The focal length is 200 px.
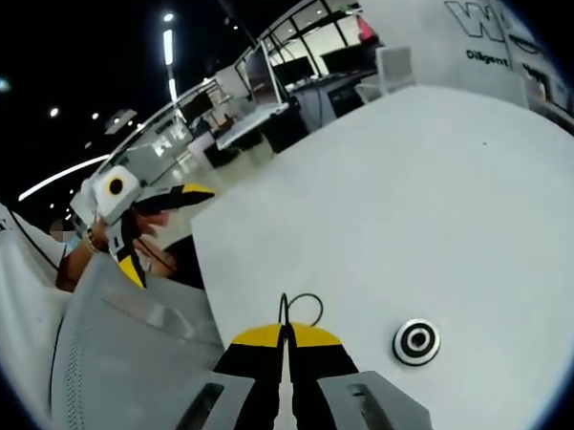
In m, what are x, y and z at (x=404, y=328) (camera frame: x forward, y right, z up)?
(0.129, 0.100, -0.094)

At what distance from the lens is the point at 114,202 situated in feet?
0.66

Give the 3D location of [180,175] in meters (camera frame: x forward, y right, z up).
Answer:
(4.833, -2.874, 1.099)

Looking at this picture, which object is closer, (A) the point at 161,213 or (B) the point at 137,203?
(B) the point at 137,203

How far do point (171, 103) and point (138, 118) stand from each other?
1.06 m

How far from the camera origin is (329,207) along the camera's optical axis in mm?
314

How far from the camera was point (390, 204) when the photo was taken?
0.860 ft

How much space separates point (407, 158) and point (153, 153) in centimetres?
633.1

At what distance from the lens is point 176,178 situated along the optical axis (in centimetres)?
484.5

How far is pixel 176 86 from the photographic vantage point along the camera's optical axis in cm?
391.9

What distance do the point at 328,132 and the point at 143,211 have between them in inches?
20.76

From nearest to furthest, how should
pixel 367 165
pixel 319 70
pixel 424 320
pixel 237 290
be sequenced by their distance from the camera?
pixel 424 320 → pixel 237 290 → pixel 367 165 → pixel 319 70

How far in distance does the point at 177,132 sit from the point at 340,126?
19.463 ft

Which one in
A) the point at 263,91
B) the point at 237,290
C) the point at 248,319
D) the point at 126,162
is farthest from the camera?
the point at 126,162

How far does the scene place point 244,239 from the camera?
0.35 metres

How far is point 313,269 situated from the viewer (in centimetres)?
23.9

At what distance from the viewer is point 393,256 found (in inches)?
8.03

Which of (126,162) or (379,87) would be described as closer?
(379,87)

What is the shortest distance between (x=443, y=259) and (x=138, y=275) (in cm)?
34.2

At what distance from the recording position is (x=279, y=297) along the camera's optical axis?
23.0cm

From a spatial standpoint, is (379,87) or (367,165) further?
(379,87)

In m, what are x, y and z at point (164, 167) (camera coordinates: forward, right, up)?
(5.077, -3.603, 1.443)

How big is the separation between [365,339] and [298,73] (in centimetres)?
292.4
